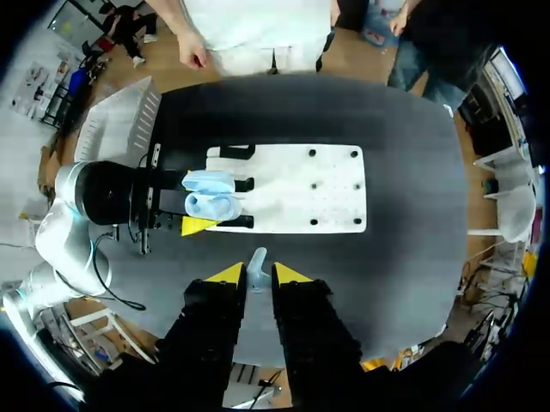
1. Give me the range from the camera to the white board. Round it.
12 in.
